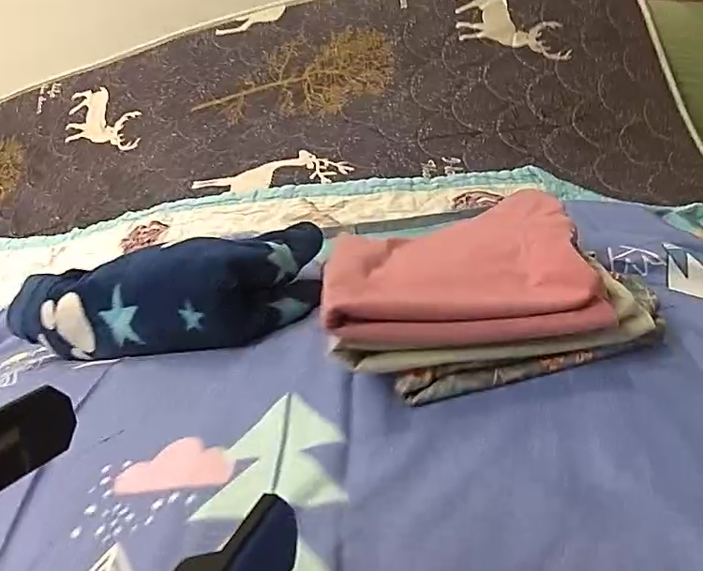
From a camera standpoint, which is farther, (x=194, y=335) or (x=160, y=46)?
(x=160, y=46)

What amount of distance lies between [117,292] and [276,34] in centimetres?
93.2

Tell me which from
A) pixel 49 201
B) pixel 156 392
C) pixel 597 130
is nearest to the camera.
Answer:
pixel 156 392

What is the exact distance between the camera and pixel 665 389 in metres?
0.340

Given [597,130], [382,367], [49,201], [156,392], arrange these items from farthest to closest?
[49,201], [597,130], [156,392], [382,367]

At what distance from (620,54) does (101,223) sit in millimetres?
1110

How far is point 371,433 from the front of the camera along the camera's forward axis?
347 mm

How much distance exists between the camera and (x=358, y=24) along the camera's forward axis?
1209 millimetres

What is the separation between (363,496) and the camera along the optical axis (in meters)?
0.301

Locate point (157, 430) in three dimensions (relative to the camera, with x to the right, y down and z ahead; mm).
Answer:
(-144, 99, 394)

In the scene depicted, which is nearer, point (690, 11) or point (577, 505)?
point (577, 505)

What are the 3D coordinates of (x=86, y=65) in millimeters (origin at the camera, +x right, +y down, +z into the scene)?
(-738, -585, 1355)

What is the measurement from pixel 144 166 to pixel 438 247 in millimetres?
923

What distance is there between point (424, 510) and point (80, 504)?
0.229 m

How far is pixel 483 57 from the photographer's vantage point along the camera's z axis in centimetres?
113.0

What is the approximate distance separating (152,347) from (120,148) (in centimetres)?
90.4

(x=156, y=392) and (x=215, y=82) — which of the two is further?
(x=215, y=82)

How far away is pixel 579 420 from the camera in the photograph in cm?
32.2

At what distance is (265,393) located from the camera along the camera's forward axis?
1.342 ft

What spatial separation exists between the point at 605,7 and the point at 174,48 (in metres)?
1.008

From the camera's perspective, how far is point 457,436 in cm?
33.0

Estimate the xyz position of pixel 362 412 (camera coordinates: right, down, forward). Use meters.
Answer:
(0.006, 0.081, 0.369)

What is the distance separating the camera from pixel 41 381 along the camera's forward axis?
0.528 m
